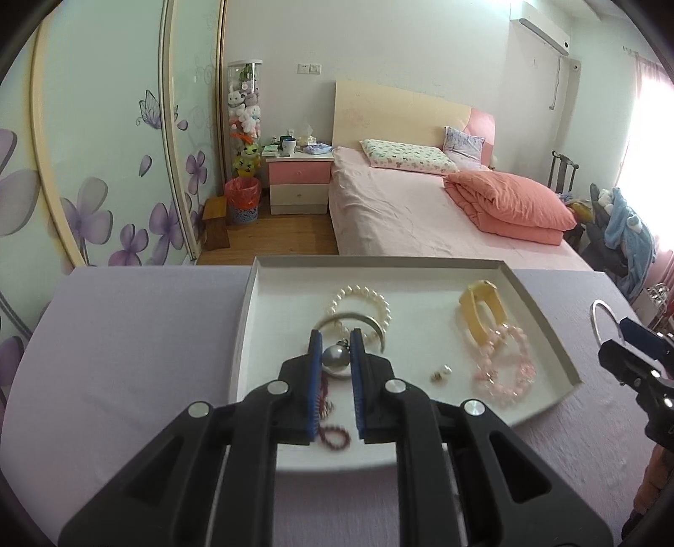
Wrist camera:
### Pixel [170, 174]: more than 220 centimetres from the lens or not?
no

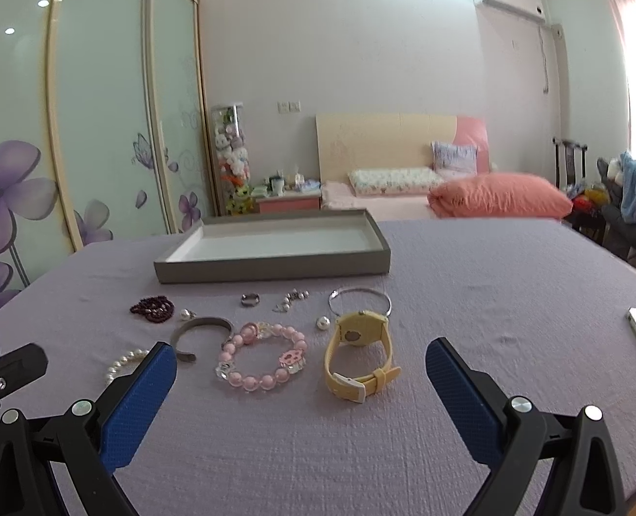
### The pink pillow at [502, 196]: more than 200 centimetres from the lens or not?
no

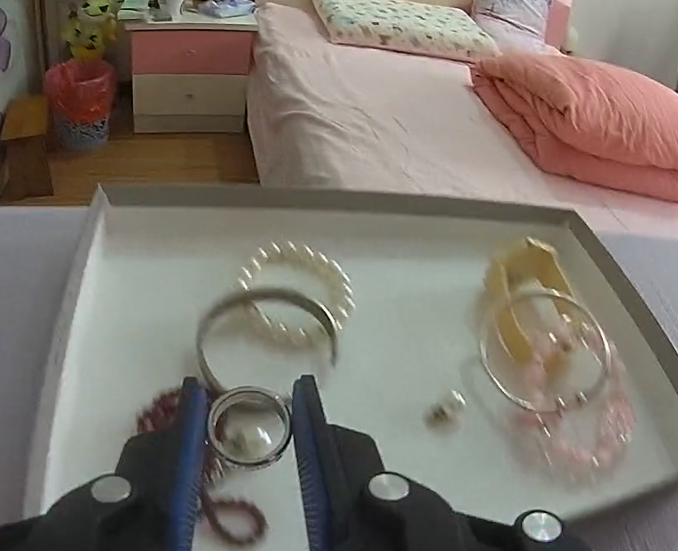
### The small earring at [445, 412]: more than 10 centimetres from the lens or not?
yes

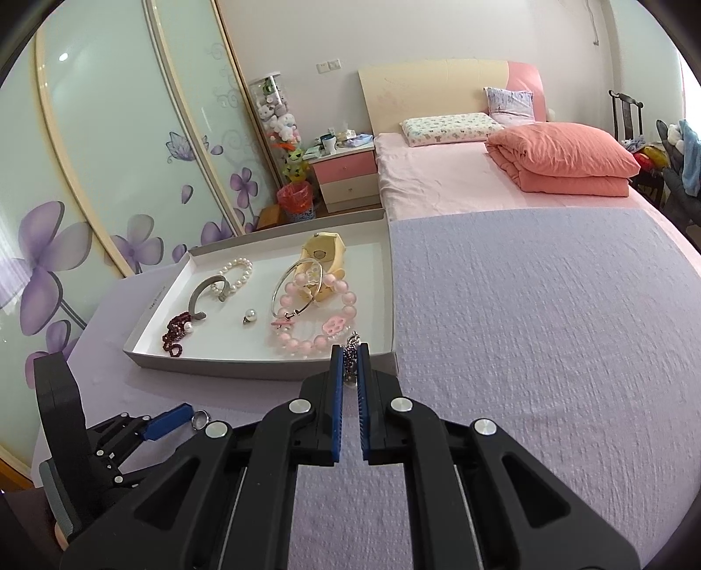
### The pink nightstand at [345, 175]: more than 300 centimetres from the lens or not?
no

